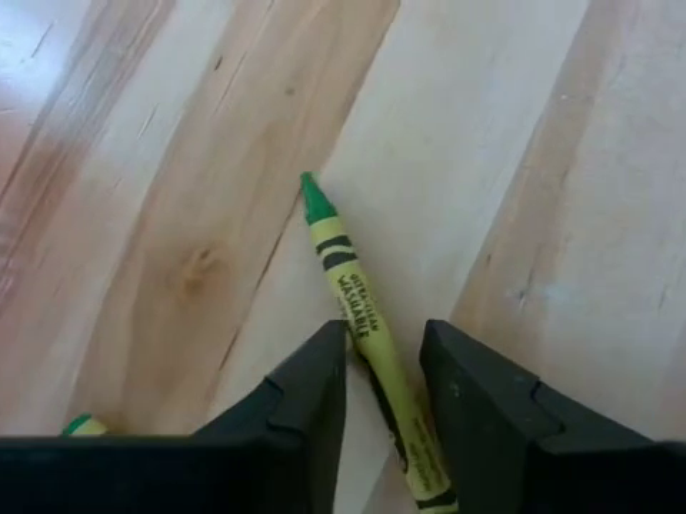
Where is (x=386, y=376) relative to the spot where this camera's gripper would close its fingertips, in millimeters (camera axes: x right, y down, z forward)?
(-2, 6, -9)

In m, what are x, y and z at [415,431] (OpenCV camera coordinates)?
(0.015, 0.037, 0.098)

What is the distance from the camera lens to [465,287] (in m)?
0.105

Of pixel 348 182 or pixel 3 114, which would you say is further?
pixel 3 114

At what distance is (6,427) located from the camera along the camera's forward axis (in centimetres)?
12.4

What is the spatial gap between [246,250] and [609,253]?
0.084m

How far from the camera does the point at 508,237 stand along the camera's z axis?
0.105m

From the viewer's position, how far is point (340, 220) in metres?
0.112

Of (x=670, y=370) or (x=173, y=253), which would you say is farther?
(x=173, y=253)

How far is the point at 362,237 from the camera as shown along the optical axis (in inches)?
4.36

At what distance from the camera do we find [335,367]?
80mm

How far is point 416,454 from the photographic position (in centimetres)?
9.7

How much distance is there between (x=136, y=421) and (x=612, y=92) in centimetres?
13.9

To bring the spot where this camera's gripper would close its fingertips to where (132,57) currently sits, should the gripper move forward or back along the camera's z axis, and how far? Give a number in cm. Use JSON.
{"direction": "forward", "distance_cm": 1.8}

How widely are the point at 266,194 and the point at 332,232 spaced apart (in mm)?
21

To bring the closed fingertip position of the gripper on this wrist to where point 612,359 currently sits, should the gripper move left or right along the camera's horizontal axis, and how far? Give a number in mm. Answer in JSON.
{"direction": "right", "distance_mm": 47}

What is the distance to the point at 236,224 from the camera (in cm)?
11.7

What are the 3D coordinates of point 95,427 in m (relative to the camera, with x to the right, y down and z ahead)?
(-0.063, 0.043, 0.117)

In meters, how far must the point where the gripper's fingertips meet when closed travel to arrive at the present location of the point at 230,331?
0.039

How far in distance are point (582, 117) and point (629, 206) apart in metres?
0.023

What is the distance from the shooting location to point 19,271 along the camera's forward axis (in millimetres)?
127

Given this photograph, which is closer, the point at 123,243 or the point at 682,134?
the point at 682,134

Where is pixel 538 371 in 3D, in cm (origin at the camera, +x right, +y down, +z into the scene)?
(4.3, 2.5, 10.1)

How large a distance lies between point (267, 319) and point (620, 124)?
0.304ft
